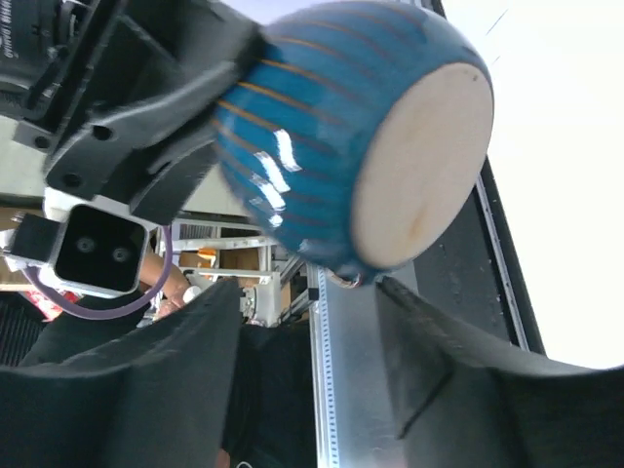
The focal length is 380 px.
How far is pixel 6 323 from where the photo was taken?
102.75 inches

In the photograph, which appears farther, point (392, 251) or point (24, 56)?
point (24, 56)

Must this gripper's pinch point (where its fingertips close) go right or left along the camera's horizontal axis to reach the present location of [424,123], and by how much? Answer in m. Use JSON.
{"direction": "right", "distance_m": 0.032}

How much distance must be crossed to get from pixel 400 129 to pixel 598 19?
0.323m

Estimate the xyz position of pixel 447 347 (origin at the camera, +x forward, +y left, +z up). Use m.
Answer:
(0.079, -0.028, -0.023)

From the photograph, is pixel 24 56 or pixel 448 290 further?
pixel 448 290

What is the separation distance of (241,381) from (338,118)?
92.7cm

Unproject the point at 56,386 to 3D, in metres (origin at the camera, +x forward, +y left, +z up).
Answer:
(0.046, 0.032, -0.018)

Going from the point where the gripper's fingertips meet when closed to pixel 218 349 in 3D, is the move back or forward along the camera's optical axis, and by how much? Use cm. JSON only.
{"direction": "back", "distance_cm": 2.8}

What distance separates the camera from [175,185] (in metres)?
0.174

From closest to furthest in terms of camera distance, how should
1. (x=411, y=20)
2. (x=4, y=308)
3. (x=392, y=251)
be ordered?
(x=411, y=20), (x=392, y=251), (x=4, y=308)

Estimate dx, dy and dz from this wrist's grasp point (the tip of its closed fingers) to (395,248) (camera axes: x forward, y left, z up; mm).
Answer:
(-28, -28, 15)

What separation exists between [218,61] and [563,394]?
11.6 cm

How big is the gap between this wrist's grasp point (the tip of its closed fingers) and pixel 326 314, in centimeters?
67.0

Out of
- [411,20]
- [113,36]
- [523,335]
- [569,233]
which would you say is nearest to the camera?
[411,20]

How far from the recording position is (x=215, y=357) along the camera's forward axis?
117 millimetres

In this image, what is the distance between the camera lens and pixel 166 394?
0.079 metres

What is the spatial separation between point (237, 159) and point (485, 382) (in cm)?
8.9

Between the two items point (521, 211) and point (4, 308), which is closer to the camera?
point (521, 211)

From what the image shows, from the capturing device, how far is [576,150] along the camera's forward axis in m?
0.309

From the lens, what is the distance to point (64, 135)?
15.3 centimetres

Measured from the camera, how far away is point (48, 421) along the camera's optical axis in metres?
0.050

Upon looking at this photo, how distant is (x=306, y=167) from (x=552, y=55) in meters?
0.352

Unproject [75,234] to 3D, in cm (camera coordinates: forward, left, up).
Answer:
(18.7, 11.8, 0.2)

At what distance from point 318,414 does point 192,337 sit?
0.765 meters

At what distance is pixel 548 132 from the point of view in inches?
13.23

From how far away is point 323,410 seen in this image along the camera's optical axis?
2.538 ft
